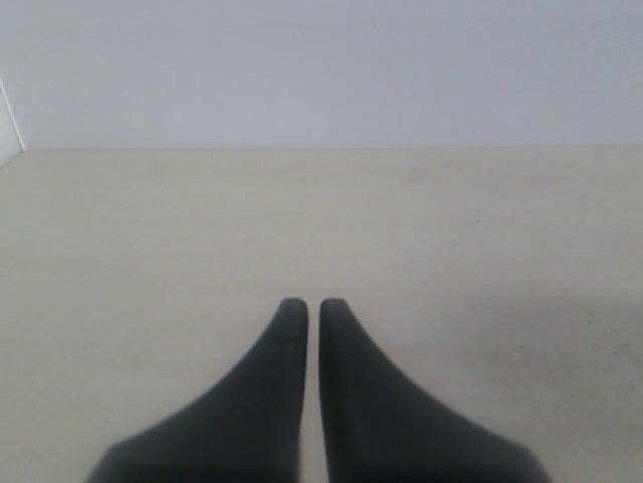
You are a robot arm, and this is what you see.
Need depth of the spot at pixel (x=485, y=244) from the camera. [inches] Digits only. 18.7
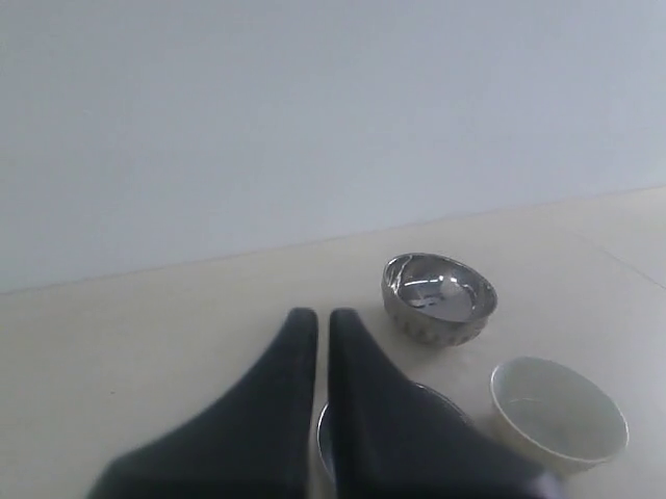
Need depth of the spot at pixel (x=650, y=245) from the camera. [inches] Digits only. 36.2
